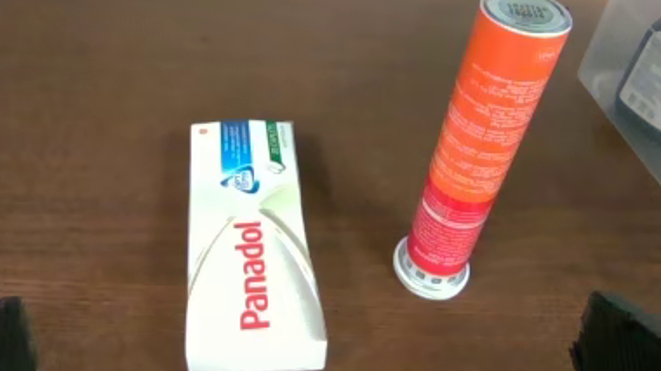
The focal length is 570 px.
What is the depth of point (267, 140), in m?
0.277
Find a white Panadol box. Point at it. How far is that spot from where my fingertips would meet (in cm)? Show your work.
Where the fingertips would meet: at (305, 327), depth ≈ 9.5 cm
White Panadol box: at (253, 305), depth ≈ 21.0 cm
Ahead = object depth − fingertip depth = 21.0 − 9.5 = 11.5 cm
Right of the fingertips ≈ -2.1 cm
Down from the fingertips ≈ 3.3 cm
Total distance = √(ahead² + right² + down²) = √(11.5² + (-2.1)² + 3.3²) = 12.1 cm
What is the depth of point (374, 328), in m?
0.238
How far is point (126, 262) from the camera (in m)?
0.251
